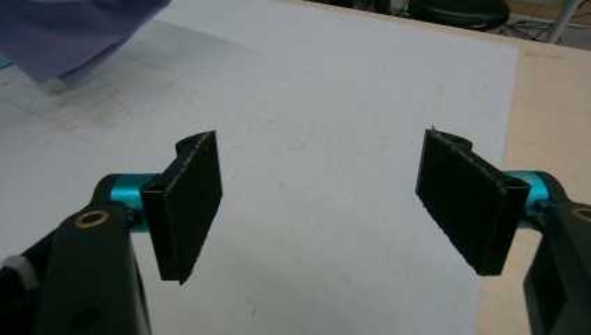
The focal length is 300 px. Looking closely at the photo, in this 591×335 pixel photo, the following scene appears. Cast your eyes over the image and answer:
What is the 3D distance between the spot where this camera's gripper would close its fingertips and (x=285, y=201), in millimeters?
100

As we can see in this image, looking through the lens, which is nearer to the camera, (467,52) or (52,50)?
(52,50)

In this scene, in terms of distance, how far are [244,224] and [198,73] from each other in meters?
0.209

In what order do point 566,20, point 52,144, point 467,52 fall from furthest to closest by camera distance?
point 566,20, point 467,52, point 52,144

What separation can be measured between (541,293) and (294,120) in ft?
0.730

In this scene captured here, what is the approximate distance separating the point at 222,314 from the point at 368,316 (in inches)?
3.03

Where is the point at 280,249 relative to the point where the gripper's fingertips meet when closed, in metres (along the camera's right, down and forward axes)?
(-0.017, 0.044, 0.073)

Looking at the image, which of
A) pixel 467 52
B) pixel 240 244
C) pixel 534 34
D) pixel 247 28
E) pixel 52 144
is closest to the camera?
pixel 240 244

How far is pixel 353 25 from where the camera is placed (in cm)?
41.0

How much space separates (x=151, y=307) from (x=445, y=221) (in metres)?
0.154

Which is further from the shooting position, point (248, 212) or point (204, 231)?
point (248, 212)

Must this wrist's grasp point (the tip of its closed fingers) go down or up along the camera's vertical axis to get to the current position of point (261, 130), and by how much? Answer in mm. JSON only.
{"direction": "up", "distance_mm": 38}

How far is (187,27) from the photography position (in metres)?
0.424

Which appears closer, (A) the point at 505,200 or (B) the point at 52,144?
(A) the point at 505,200

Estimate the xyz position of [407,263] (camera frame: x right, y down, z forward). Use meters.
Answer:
(0.066, 0.056, 0.177)

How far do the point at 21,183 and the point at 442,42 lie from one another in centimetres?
44.6

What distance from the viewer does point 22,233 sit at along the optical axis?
0.198m

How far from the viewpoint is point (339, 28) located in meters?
0.404

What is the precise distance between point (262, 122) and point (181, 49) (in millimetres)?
187

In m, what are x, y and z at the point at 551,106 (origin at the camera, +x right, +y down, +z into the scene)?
(0.244, -0.057, 0.286)

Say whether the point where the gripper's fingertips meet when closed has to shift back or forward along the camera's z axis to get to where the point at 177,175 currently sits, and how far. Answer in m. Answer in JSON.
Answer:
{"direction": "back", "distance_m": 0.031}

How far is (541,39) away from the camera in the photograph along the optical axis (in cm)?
160.4

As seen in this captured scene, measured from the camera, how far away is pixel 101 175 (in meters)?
0.232

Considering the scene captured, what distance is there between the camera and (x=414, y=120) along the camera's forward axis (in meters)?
0.267

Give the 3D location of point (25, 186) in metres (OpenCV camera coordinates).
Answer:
(-0.203, 0.014, 0.226)

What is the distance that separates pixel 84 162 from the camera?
24.2 centimetres

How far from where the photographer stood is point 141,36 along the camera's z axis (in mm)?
406
